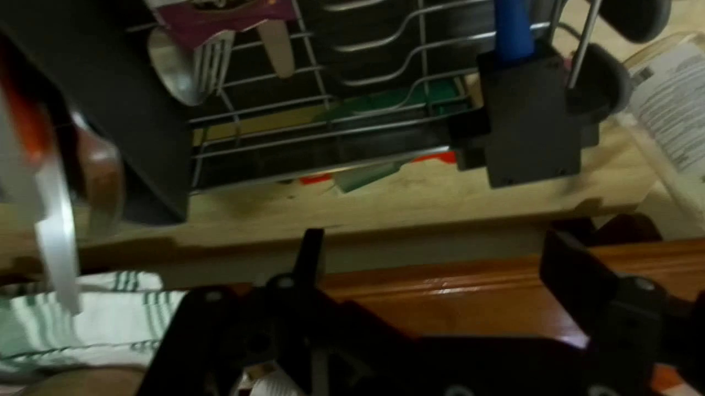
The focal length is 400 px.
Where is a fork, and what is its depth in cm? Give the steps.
Position in the image: (211, 54)
Opposite edges: (194, 57), (228, 64)
Apparent size = √((228 − 194)² + (64 − 57)²) = 35 px
True size ≈ 2.5 cm
Distance = focal length × true size ÷ apparent size = 400 × 2.5 ÷ 35 = 28.6 cm
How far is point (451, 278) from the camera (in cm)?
44.2
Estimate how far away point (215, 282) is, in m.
0.653
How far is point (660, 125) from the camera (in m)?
0.376
